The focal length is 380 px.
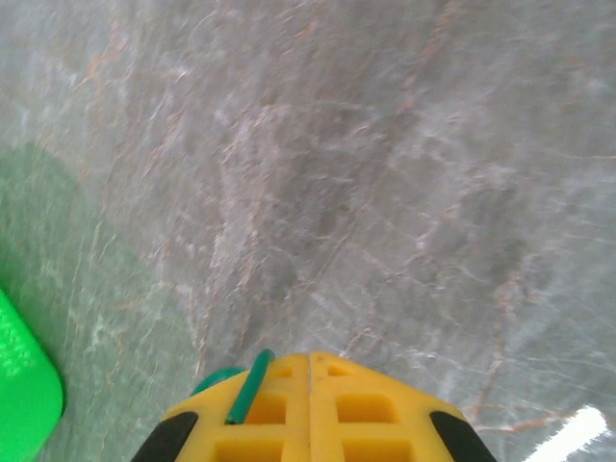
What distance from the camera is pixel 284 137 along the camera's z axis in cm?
19.5

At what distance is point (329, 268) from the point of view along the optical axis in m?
0.188

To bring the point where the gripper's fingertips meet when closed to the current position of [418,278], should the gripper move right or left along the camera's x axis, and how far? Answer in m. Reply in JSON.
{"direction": "right", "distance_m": 0.048}

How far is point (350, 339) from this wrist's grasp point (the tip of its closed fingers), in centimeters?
9.6

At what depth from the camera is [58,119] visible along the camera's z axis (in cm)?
27.3

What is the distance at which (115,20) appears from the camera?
0.243m

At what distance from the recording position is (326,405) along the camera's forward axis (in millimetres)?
65

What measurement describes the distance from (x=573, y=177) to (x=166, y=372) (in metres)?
0.243

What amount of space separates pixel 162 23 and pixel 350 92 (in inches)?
5.25

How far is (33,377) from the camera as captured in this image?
10.37 inches

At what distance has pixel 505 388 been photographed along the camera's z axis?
0.514ft

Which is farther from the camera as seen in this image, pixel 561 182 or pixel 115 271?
pixel 115 271

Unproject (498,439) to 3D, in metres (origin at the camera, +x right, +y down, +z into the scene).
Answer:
(0.079, 0.090, 0.159)

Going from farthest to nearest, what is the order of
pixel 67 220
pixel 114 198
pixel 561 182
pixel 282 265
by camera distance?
1. pixel 67 220
2. pixel 114 198
3. pixel 282 265
4. pixel 561 182

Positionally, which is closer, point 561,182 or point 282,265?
point 561,182

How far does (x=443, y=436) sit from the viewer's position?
0.057 metres

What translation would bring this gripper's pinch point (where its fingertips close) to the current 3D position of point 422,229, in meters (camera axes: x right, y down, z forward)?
(0.049, -0.034, 0.075)

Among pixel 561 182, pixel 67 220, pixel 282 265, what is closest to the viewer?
pixel 561 182

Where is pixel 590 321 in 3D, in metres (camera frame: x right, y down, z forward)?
(0.107, 0.036, 0.143)

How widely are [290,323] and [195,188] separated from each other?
0.096 meters

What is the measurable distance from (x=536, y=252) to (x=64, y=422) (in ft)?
1.124

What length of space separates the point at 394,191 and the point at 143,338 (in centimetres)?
18.8

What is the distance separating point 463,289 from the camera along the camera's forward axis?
0.162 metres

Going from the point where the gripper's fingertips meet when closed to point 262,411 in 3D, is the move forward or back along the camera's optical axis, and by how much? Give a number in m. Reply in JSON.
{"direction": "back", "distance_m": 0.020}

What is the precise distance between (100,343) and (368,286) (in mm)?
203

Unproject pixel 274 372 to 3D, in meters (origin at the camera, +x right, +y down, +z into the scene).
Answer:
(-0.008, 0.030, 0.079)

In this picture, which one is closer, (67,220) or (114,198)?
(114,198)
